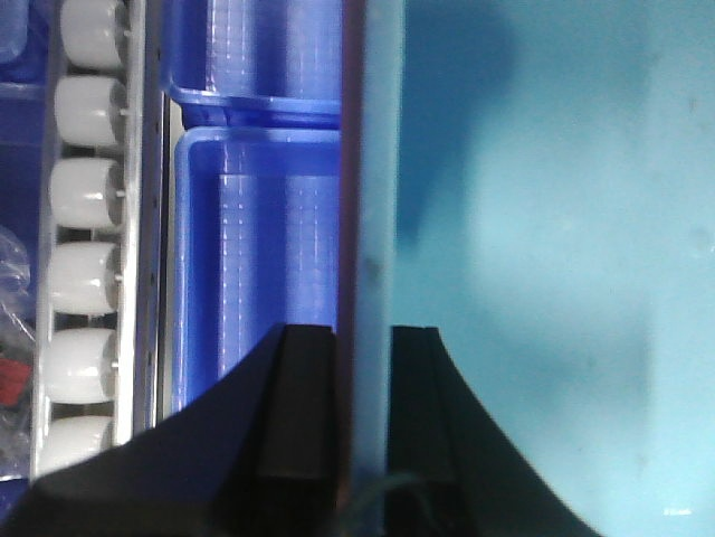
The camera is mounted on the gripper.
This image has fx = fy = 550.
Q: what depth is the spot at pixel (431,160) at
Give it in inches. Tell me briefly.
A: Along the camera's viewing axis, the spot at pixel (431,160) is 7.3 inches out.
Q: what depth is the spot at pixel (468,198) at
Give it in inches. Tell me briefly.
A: Along the camera's viewing axis, the spot at pixel (468,198) is 7.1 inches out.
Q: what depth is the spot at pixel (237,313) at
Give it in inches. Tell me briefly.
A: Along the camera's viewing axis, the spot at pixel (237,313) is 26.5 inches out.
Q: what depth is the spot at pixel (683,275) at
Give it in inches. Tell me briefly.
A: Along the camera's viewing axis, the spot at pixel (683,275) is 7.5 inches out.
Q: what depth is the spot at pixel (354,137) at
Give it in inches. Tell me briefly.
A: Along the camera's viewing axis, the spot at pixel (354,137) is 3.6 inches out.
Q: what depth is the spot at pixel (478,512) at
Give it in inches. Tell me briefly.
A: Along the camera's viewing axis, the spot at pixel (478,512) is 2.4 inches out.
